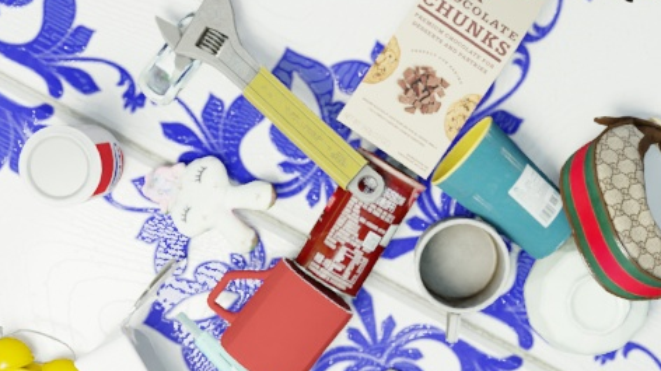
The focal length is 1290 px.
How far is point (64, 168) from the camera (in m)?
1.106
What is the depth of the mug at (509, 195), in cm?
115.4
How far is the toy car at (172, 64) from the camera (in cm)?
117.4
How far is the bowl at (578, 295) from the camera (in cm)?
117.0
